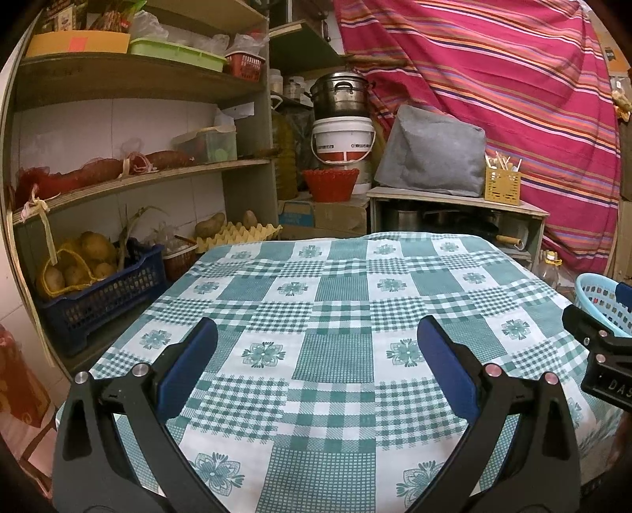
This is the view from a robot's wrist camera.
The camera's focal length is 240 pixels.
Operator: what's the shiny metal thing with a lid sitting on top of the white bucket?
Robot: it's a metal cooking pot.
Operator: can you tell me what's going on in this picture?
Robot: it's a pantry-like room with a table under a green and white checked cloth, shelves of food and containers around it, a striped pink-red cloth hanging at the back, and dark gripper jaws in the foreground.
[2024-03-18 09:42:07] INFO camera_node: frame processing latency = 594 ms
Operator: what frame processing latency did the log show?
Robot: the log showed a latency of 594 ms.
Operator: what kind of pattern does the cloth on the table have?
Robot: it's a patchwork of green and white checks with floral squares mixed in.
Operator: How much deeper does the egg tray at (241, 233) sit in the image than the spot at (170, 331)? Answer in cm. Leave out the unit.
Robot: 59.6
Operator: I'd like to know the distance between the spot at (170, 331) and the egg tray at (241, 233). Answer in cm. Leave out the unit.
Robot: 62.7
